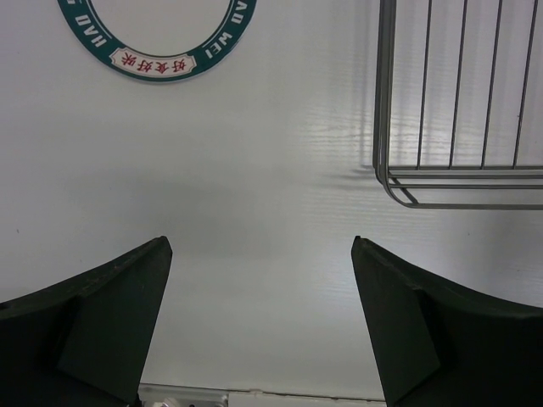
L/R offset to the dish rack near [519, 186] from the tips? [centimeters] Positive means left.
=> -25.2
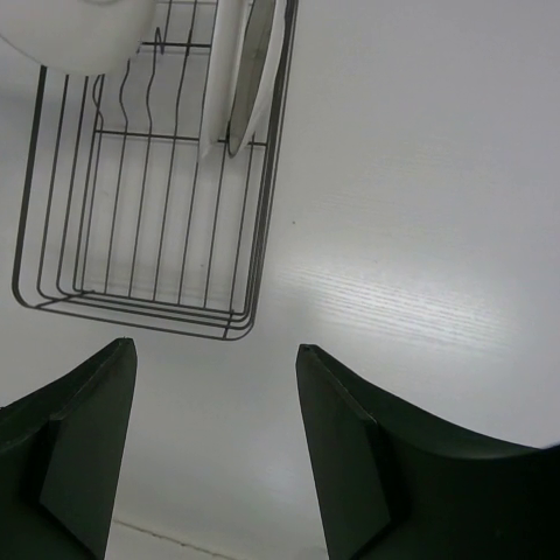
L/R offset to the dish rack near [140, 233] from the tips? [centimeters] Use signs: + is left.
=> 9.0
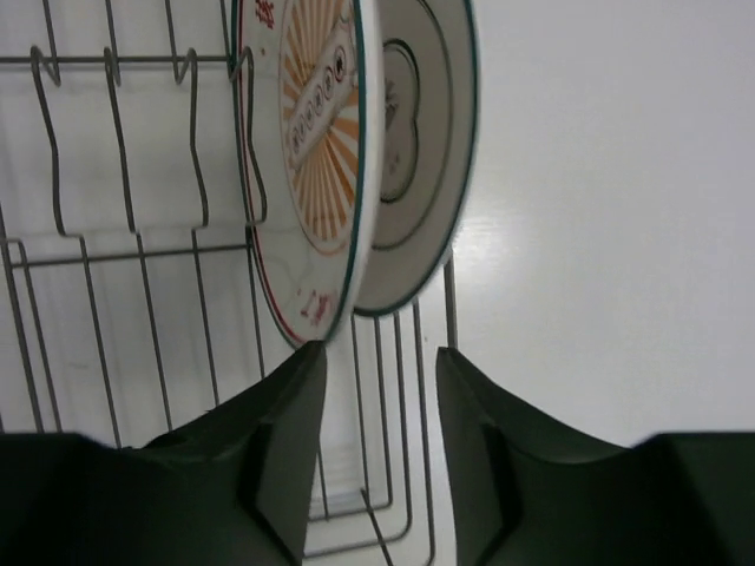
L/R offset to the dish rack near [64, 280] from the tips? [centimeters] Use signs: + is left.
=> 19.0
